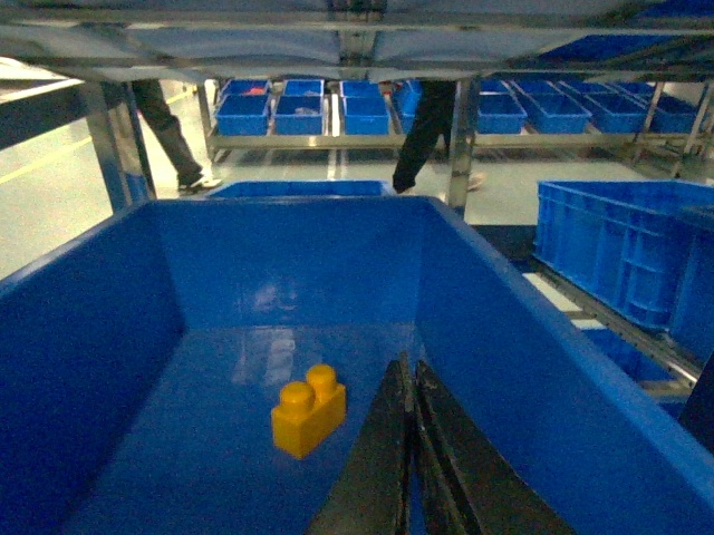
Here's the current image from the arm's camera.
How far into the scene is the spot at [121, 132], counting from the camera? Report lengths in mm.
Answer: 821mm.
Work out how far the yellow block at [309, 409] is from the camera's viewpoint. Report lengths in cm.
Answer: Close to 37.2cm.
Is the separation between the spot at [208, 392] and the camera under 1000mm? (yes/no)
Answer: yes
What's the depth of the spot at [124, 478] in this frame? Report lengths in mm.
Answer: Approximately 363mm.
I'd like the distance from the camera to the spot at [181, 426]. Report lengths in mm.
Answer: It's 416mm away.
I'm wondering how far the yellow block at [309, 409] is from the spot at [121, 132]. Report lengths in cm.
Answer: Roughly 70.8cm.
